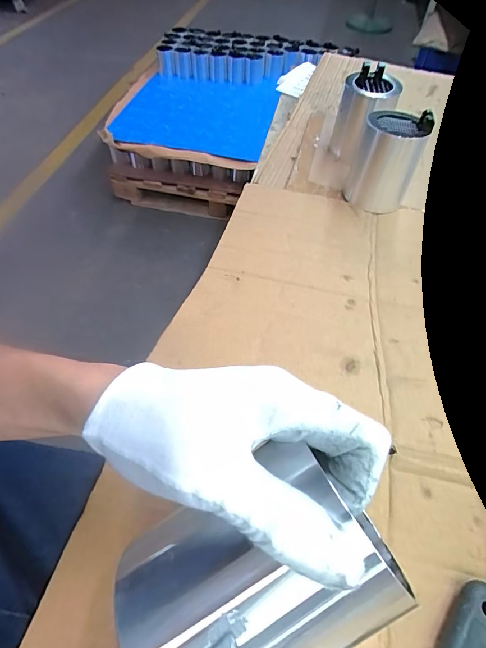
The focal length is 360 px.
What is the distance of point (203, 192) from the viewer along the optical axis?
1.573 meters

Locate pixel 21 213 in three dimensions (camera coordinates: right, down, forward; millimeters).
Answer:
(-1003, -502, 1626)

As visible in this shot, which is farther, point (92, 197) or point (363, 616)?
point (92, 197)

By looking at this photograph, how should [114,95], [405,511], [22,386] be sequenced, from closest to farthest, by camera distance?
[22,386]
[405,511]
[114,95]

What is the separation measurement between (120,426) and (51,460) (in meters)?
0.287

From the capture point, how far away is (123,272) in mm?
1590

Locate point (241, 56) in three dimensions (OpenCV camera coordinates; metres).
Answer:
(-0.007, -1.359, 1.823)

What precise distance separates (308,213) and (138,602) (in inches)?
19.37

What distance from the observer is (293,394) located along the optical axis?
151 millimetres

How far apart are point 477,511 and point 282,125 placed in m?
0.701

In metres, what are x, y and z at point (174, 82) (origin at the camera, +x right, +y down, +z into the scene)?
(-0.378, -1.329, 1.973)

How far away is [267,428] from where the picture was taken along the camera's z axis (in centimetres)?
14.9

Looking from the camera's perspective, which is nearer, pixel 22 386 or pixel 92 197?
pixel 22 386

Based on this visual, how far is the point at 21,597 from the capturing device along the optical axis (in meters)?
0.295

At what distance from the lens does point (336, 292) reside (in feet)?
1.391

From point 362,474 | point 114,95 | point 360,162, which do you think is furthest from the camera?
point 114,95

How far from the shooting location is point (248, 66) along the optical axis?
1.829 m

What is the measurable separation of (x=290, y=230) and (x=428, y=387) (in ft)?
0.939

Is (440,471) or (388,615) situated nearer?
(388,615)

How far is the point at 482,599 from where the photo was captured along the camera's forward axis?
0.207 meters

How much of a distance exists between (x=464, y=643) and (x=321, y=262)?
36.4 cm

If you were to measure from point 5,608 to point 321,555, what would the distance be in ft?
0.996

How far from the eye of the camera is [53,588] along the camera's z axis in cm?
22.0
